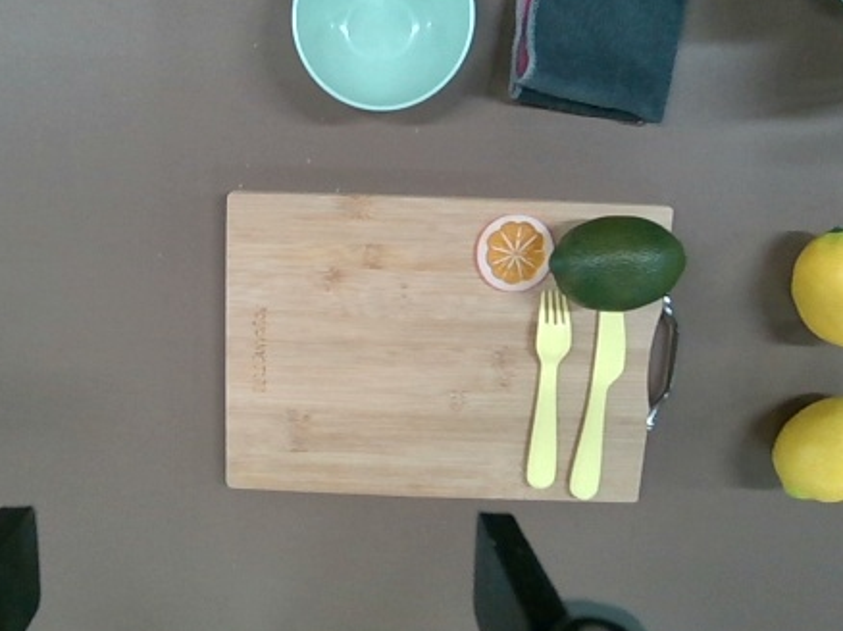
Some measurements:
**Question:** Is the cutting board at (x=424, y=354) positioned less than 90 centimetres from the arm's fingertips?
**Answer:** Yes.

